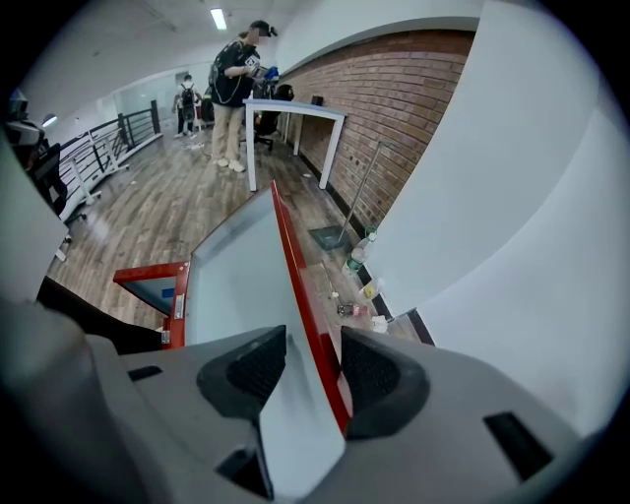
Q1. Guess how far pixel 346,200 is from the lens. (in inches)
A1. Close to 48.4 inches.

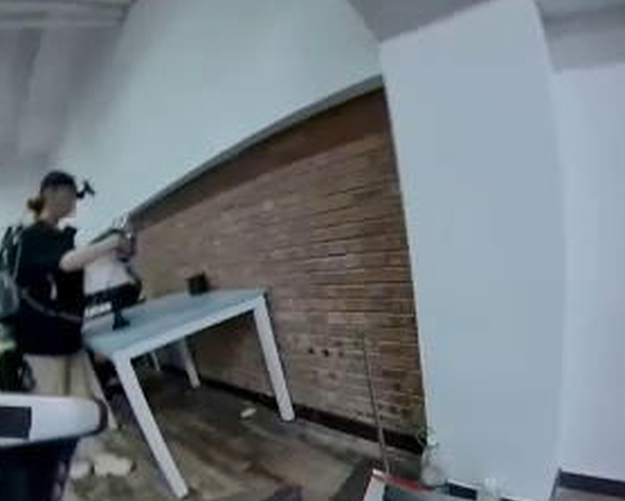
Q2. Guess how far pixel 351,270 is from the lens. (in inches)
A2. Close to 52.5 inches.

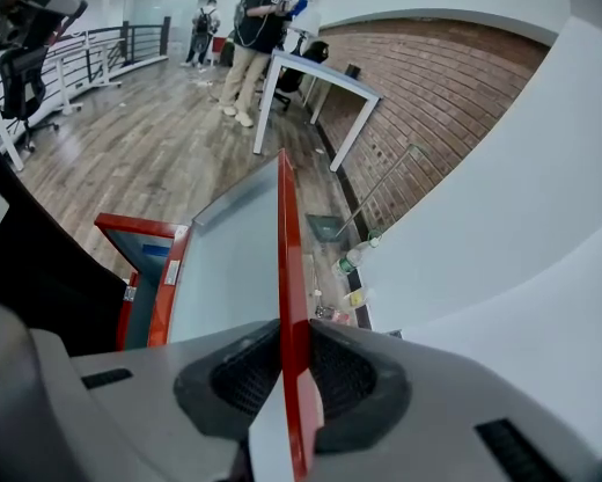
Q3. Guess how far pixel 290,103 is from the lens. (in inches)
A3. Close to 92.2 inches.

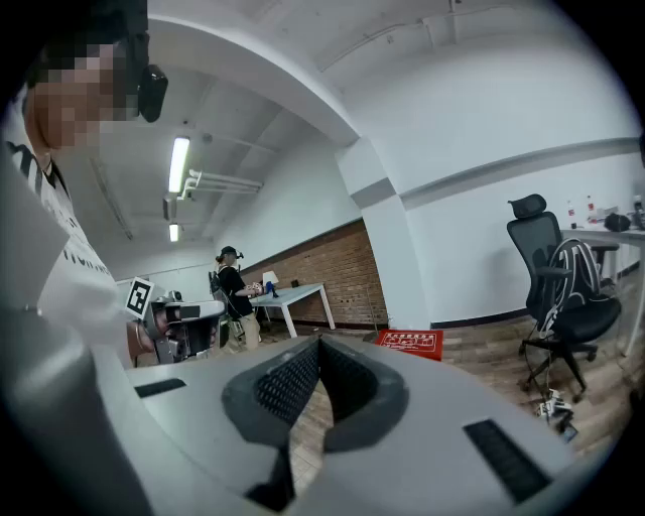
Q4. Guess how far pixel 357,283 is from the lens. (in inches)
A4. Close to 75.5 inches.

